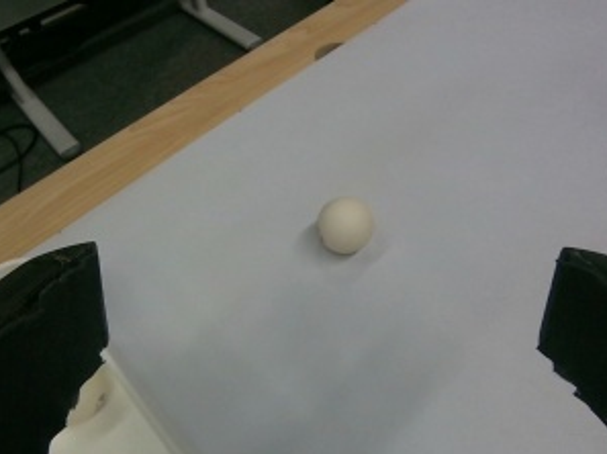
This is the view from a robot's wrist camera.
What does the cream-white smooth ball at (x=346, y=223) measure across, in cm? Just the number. 3.8
